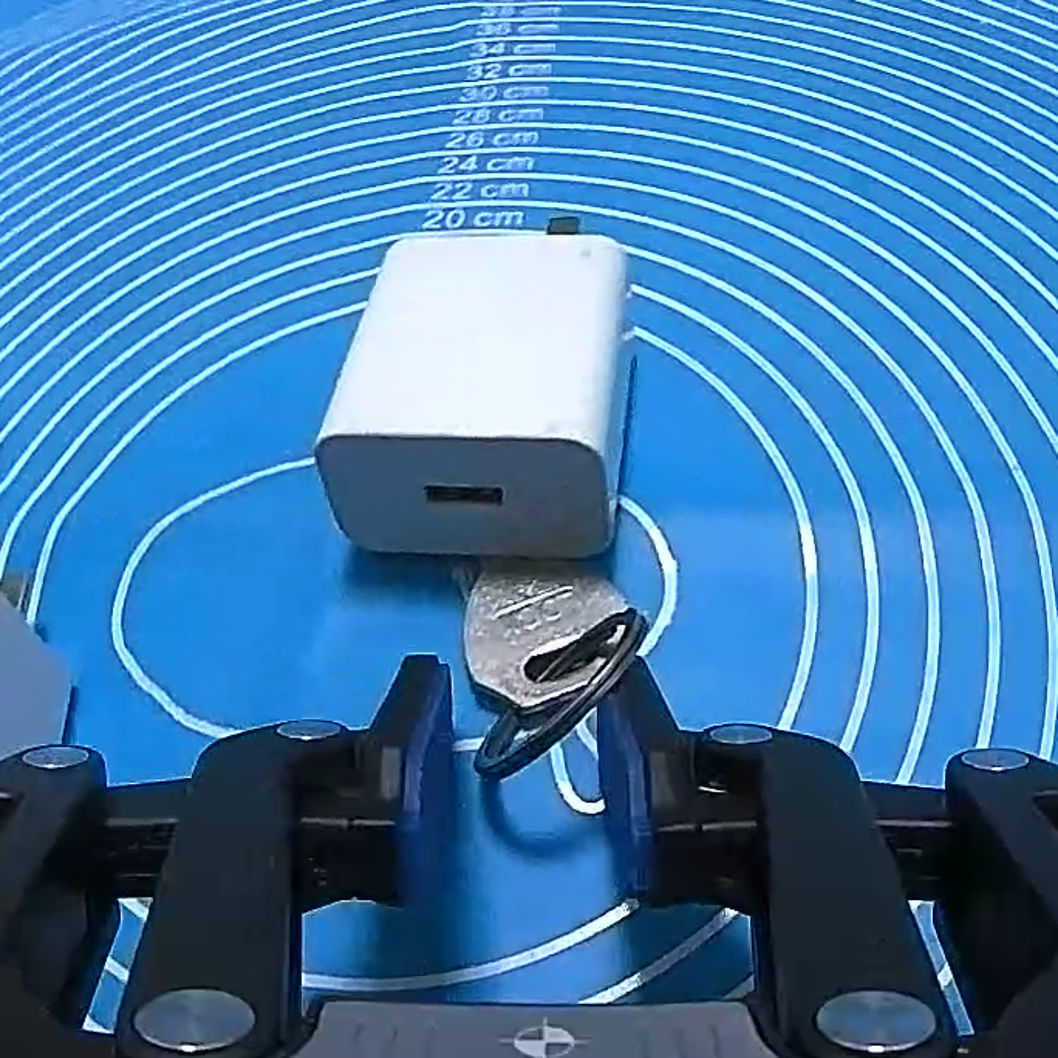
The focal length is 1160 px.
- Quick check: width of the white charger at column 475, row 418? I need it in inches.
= 1.8
